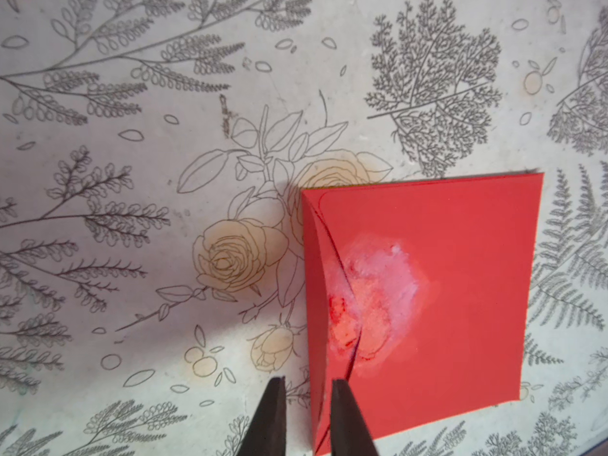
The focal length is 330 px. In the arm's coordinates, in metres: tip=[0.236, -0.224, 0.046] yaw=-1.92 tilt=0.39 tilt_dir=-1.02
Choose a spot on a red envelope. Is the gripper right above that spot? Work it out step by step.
Red envelope: pixel (417, 252)
Where the gripper would land: (295, 326)
Gap right in the picture ≈ 0.052 m
Gap up in the picture ≈ 0.025 m
Picture right, in the arm's axes = (cos(yaw), sin(yaw)) = (cos(-1.92), sin(-1.92)) = (-0.342, -0.940)
Picture up, in the arm's axes = (-sin(yaw), cos(yaw)) = (0.940, -0.342)
Move = gap right * picture right + gap up * picture up = 0.052 * (-0.342, -0.940) + 0.025 * (0.940, -0.342) = (0.006, -0.057) m
New position = tip + move = (0.236, -0.224) + (0.006, -0.057) = (0.242, -0.281) m
Length of the move = sqrt(0.006^2 + (-0.057)^2) = 0.057 m
Lined up (within 0.02 m)? 0.057 >= 0.02, so no
